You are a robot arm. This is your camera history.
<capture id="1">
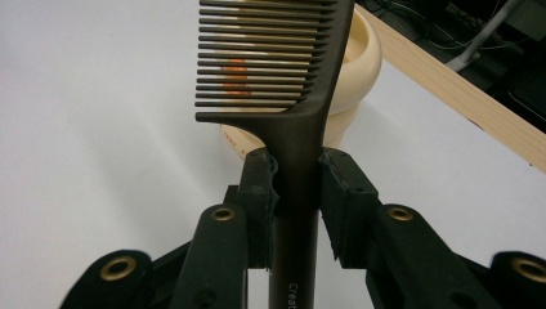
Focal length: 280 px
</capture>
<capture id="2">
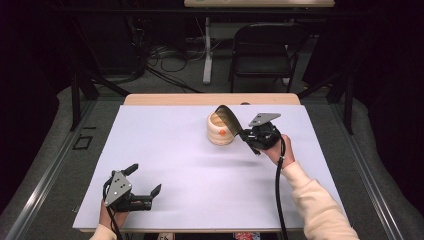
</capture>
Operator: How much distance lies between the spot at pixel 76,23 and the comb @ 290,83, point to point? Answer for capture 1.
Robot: Approximately 30.9 cm
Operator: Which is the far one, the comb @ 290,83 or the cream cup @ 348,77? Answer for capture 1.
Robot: The cream cup
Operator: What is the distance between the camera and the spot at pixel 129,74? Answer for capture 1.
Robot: Approximately 25.5 cm
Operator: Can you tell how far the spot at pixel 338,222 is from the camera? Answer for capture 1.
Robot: Approximately 7.2 cm
